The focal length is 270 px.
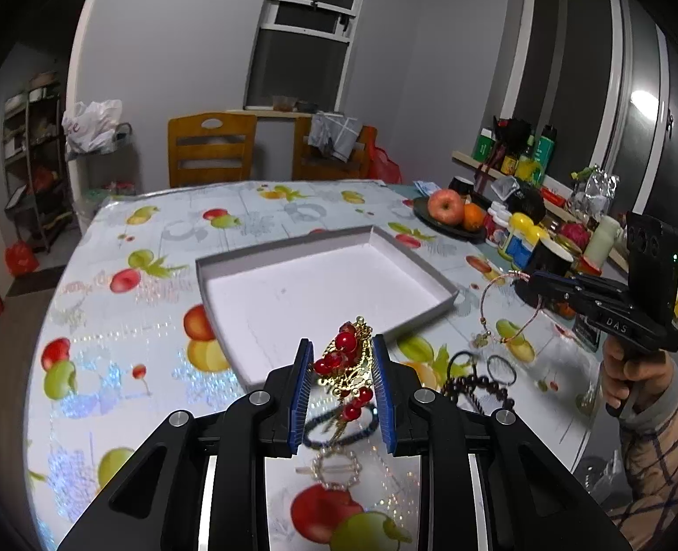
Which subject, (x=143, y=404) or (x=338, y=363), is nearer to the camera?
(x=338, y=363)

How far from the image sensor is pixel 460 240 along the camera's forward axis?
22.71 inches

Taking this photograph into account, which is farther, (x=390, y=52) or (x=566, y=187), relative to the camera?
(x=390, y=52)

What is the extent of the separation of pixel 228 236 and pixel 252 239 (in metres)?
0.043

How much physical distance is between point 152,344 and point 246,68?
1.299m

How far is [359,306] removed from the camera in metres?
0.338

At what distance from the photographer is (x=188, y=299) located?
0.960 ft

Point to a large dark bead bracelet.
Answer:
[475, 383]

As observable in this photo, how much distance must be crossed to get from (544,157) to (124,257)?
4.222 ft

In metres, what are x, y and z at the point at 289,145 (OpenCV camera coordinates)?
(-0.263, -0.687, 1.295)

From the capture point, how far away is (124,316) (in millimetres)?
246

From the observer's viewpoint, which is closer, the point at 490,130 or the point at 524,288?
the point at 524,288

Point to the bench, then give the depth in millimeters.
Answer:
[122, 296], 268 millimeters

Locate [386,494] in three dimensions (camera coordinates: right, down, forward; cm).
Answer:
(3.6, 17.3, 16.0)

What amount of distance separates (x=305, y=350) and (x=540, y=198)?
790 mm

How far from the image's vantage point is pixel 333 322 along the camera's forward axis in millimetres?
309

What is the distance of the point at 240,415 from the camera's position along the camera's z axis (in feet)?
0.222

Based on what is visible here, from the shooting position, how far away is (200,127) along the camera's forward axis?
964 millimetres

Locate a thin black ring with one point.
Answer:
(501, 369)

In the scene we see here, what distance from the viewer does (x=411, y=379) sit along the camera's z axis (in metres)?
0.091
